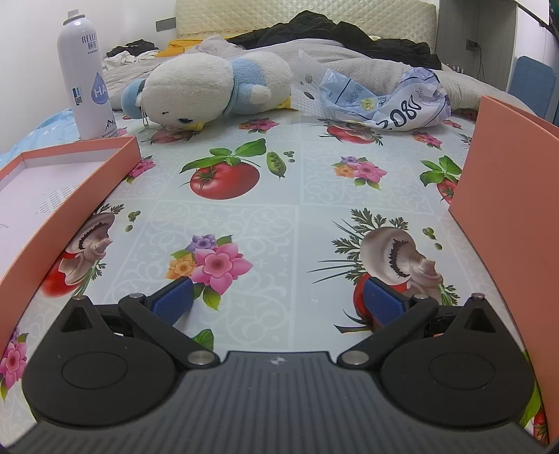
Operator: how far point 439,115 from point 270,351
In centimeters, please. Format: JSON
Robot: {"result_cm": 42}
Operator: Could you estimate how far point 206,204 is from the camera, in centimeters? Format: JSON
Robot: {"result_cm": 22}
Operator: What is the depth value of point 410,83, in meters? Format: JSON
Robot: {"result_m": 0.32}
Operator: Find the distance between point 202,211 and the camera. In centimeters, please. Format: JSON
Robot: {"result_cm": 21}
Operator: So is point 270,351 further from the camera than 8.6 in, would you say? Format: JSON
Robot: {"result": false}
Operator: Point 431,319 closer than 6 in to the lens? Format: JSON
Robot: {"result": true}
